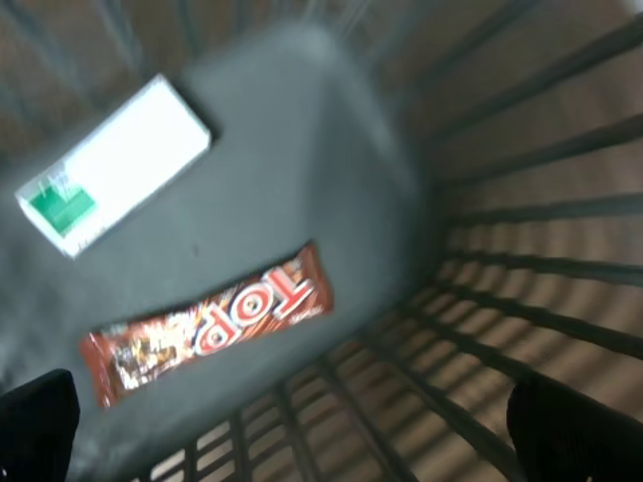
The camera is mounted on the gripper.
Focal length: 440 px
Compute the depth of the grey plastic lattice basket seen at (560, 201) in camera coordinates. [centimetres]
approx. 23.9 centimeters
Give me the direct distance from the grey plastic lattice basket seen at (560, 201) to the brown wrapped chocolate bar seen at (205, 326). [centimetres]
approx. 23.8 centimeters
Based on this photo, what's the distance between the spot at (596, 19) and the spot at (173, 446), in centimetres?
approx. 34.6 centimeters
